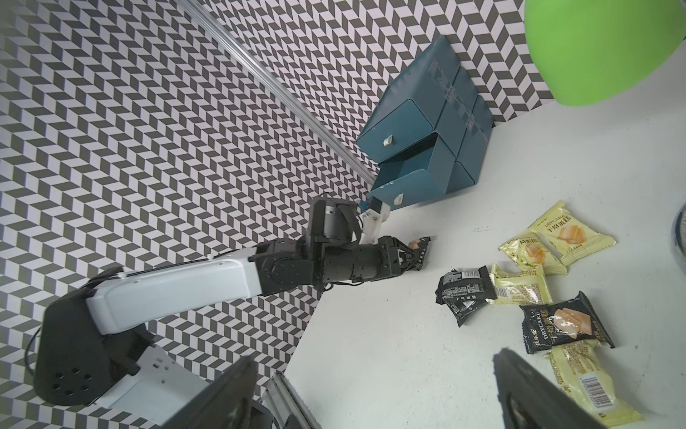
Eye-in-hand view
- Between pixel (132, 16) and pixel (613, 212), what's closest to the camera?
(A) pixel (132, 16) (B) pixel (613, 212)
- B
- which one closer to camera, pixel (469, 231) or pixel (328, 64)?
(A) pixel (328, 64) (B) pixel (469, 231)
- B
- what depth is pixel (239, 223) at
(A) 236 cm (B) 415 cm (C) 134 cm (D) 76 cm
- D
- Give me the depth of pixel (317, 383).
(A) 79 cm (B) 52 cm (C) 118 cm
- B
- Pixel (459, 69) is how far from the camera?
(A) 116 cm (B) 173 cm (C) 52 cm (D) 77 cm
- C
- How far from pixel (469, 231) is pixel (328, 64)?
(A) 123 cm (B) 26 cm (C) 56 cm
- C
